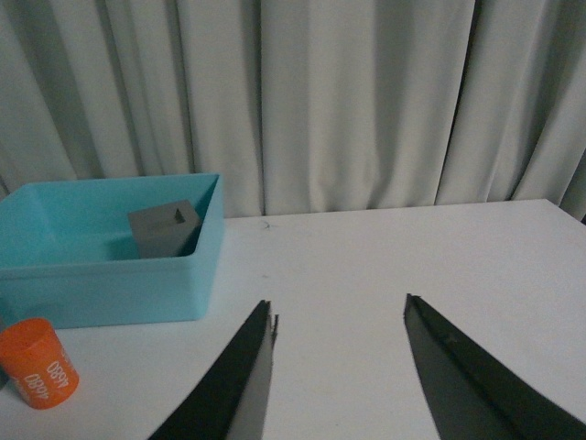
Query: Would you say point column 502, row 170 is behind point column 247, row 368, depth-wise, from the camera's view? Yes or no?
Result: yes
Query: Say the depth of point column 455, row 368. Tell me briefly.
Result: The camera is 0.073 metres from point column 455, row 368.
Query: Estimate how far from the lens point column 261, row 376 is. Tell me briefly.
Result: 0.085 metres, roughly.
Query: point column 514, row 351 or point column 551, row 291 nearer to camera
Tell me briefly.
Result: Point column 514, row 351, I think.
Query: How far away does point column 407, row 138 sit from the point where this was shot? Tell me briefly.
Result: Its depth is about 0.601 metres.
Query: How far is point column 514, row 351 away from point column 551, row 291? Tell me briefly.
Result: Around 0.139 metres, point to point.
